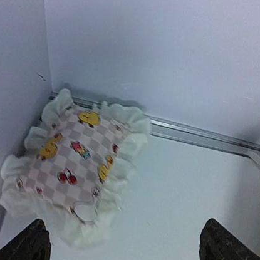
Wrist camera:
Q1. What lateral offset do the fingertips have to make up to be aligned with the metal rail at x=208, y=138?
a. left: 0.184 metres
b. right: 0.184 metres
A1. b

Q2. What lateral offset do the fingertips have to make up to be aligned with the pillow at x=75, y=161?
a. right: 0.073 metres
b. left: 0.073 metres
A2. b

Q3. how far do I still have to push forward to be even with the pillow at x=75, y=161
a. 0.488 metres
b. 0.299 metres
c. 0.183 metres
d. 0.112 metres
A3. c

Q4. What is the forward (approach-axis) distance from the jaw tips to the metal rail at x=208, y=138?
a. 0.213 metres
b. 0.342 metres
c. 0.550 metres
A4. b

